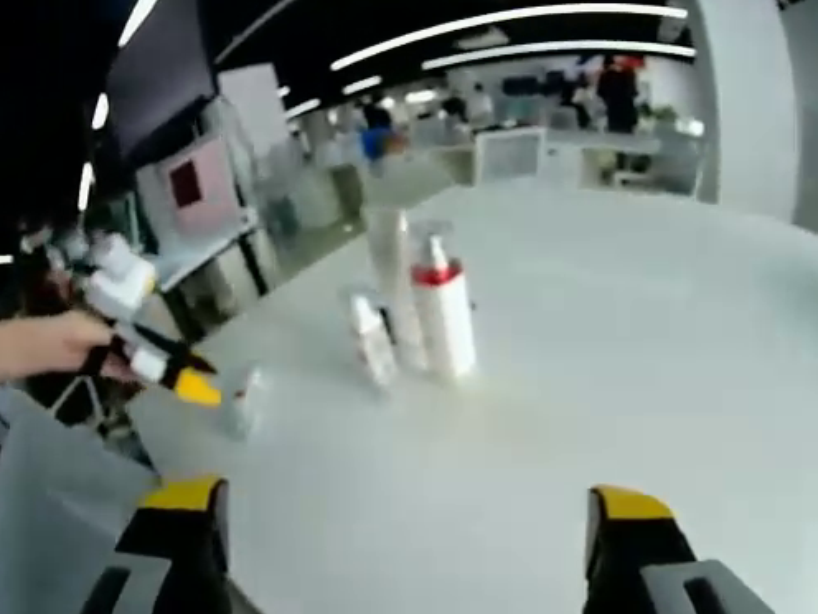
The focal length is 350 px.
<question>Determine whether the small bottle @ (439, 281) is wider than 2.1cm.</question>
<answer>Yes.</answer>
<question>what is distance of the small bottle @ (439, 281) to the camera
I need it in centimeters. No need to be exact. Tell me briefly.</question>
<answer>The camera is 30cm from the small bottle @ (439, 281).</answer>
